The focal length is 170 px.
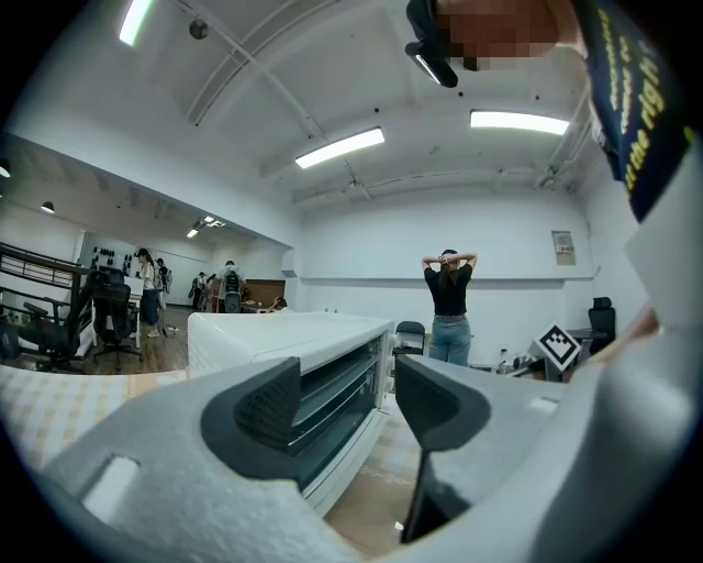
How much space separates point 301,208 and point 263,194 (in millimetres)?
1100

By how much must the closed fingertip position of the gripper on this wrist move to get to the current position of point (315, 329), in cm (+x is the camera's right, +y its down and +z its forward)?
(-6.6, 3.0, 15.1)

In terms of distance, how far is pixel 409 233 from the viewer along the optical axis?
2.758 meters

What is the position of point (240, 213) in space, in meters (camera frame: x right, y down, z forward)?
(-1.936, -1.123, 2.475)

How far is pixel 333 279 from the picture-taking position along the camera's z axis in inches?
133.87

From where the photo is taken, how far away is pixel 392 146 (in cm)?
214.5

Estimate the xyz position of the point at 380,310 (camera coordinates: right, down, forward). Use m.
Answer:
(0.524, 0.578, 2.888)

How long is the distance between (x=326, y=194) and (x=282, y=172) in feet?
3.147

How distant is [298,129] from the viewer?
6.375ft

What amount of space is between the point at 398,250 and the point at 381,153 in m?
1.648

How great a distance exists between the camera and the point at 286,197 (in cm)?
337.0

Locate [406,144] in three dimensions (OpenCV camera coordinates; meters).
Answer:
(0.851, -2.039, 2.058)

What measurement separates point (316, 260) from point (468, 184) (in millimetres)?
3340

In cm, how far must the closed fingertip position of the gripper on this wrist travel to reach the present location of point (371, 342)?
32.7

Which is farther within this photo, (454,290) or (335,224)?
(335,224)

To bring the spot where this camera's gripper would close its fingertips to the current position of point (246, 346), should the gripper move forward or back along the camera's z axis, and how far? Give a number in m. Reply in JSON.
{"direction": "forward", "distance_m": 0.025}

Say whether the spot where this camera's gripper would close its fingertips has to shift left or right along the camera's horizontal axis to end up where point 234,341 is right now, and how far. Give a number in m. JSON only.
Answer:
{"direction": "left", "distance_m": 0.129}

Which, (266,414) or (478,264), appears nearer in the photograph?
(266,414)

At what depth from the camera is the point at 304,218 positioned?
154.22 inches

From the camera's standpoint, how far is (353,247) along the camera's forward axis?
10.529 ft

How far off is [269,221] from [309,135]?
175.5 centimetres

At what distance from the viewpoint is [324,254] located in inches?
137.46

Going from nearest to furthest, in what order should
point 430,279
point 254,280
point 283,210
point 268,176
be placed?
point 430,279, point 268,176, point 283,210, point 254,280

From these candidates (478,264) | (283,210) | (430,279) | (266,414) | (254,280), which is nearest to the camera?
(266,414)

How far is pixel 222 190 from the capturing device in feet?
6.961

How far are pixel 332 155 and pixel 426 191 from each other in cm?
184.0

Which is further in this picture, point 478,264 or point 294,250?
point 294,250
